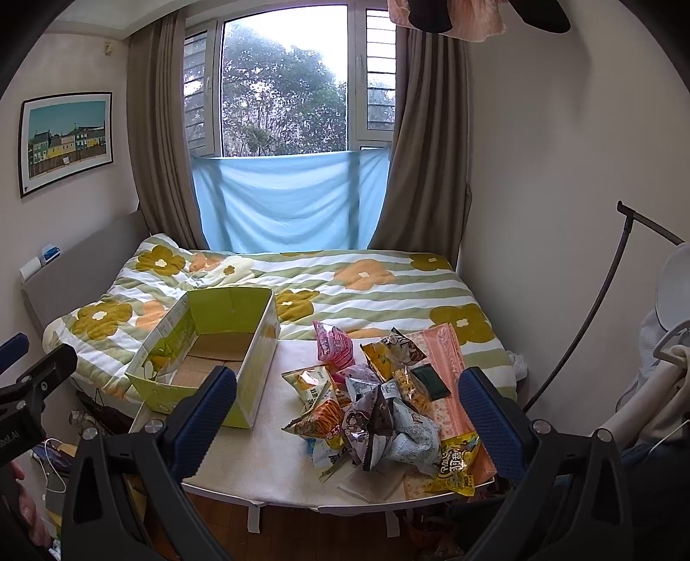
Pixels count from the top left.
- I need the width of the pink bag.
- Approximately 0.077 meters
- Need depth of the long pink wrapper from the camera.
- Approximately 0.512 meters
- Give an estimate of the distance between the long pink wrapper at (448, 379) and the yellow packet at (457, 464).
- Approximately 0.225 meters
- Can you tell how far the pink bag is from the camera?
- Approximately 0.528 meters
